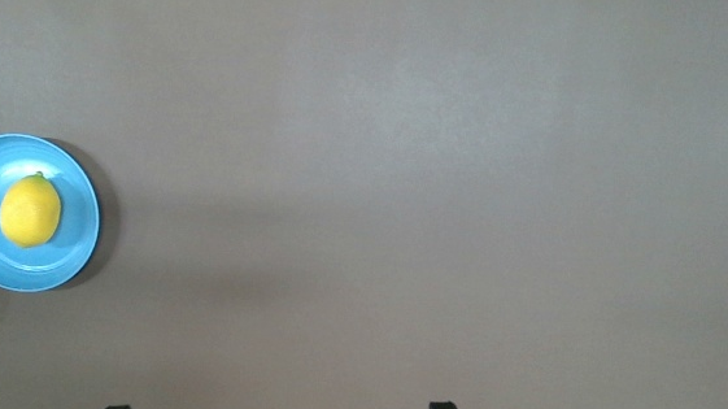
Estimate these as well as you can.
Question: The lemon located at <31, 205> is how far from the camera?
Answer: The depth is 58.4 cm.

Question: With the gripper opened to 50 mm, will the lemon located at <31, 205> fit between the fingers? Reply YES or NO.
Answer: NO

